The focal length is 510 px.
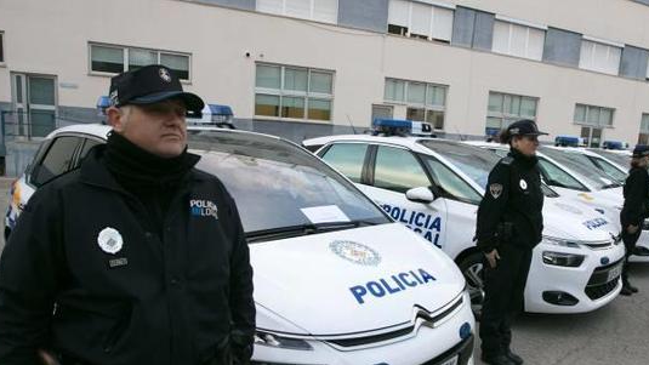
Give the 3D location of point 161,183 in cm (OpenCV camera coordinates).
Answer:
(-50, 1, 167)

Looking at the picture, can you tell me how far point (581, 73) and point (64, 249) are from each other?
22.5m

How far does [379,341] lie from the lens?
228 cm

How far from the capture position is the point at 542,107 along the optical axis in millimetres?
19647

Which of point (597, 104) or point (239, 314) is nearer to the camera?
point (239, 314)

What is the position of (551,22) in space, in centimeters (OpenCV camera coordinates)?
(899, -632, 1936)

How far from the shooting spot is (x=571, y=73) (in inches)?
790

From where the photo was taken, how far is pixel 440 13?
1746 centimetres

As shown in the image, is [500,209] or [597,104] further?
[597,104]

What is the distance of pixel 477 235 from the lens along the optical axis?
3.57 metres

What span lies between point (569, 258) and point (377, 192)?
1.94 m

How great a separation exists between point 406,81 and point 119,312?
16.4 meters

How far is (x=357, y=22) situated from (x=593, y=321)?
13406 millimetres

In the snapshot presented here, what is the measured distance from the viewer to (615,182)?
7.47 metres

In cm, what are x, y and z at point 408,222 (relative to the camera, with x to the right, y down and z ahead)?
(83, 40, 489)

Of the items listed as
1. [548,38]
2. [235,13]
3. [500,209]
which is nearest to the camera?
[500,209]

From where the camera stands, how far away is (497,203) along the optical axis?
3.51 m

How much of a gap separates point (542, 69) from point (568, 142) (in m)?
10.4

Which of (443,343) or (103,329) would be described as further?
(443,343)

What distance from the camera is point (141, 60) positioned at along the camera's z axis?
14348mm

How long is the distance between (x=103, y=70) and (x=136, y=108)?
13727 millimetres

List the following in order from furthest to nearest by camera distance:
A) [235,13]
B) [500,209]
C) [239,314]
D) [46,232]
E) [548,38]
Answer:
[548,38]
[235,13]
[500,209]
[239,314]
[46,232]

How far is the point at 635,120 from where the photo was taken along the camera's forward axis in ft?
72.0
